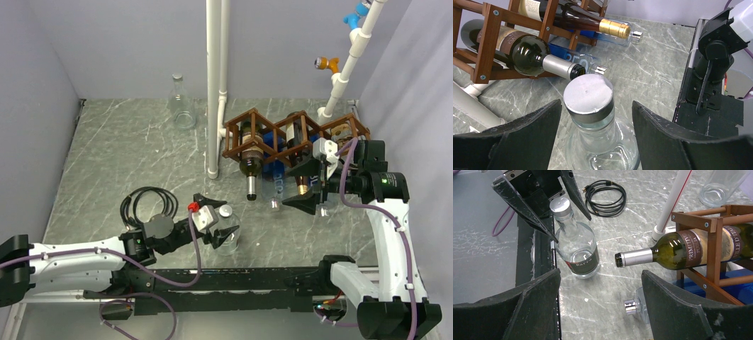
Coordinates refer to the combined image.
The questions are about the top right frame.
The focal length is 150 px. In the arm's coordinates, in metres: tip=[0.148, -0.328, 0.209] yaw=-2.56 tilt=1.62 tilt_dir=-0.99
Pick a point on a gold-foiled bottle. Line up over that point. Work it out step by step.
Gold-foiled bottle: at (594, 22)
Going straight down, the gripper lands at: (608, 161)
Error right in the image ≈ -0.017 m
Error up in the image ≈ 0.241 m
Image right, in the arm's axes = (cos(yaw), sin(yaw)) = (cos(-2.56), sin(-2.56)) = (-0.836, -0.549)
Image up, in the arm's axes = (-sin(yaw), cos(yaw)) = (0.549, -0.836)
Move = error right × image right + error up × image up = -0.017 × (-0.836, -0.549) + 0.241 × (0.549, -0.836) = (0.147, -0.192) m
Goal = tip + move = (0.148, -0.328) + (0.147, -0.192) = (0.295, -0.520) m
Distance to move = √(0.147² + (-0.192)²) = 0.242 m
Already lined up (within 0.02 m)? 0.242 ≥ 0.02, so no
